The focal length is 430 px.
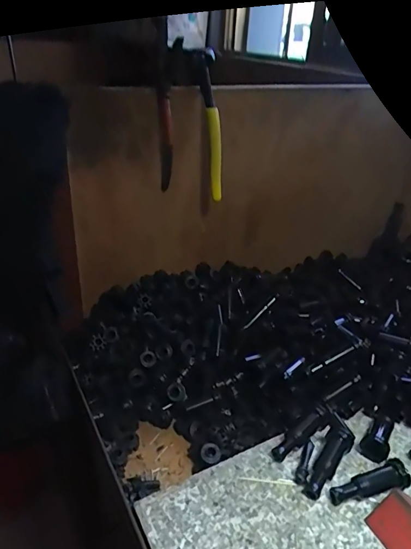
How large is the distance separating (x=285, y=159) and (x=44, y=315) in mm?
383

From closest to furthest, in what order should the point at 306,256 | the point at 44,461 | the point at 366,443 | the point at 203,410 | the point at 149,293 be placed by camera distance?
the point at 366,443 < the point at 203,410 < the point at 149,293 < the point at 306,256 < the point at 44,461

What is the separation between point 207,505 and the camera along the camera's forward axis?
0.35 metres

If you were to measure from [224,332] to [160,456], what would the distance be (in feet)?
0.50

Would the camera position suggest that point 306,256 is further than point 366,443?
Yes

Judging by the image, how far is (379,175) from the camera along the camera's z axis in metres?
0.73

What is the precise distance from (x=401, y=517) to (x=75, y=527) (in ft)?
3.46

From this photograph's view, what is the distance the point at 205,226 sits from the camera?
58.5cm

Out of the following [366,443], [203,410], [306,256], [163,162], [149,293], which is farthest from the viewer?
[306,256]

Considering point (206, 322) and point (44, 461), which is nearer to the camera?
point (206, 322)

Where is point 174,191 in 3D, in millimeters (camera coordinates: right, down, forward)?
(-38, -100, 526)

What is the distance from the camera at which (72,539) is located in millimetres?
1128

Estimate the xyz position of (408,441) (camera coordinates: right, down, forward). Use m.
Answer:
(0.195, 0.161, 0.419)

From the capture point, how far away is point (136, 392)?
0.46 m

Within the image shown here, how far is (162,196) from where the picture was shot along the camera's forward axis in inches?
20.45

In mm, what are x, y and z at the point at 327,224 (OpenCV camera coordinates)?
(203, -84, 721)

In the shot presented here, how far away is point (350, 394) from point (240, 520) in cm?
17.3

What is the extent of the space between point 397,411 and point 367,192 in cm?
42.0

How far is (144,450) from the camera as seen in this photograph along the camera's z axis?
1.382 feet

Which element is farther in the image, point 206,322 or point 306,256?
point 306,256

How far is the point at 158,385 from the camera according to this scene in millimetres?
467

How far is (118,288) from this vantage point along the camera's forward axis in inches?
21.34

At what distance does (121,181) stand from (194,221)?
0.420ft
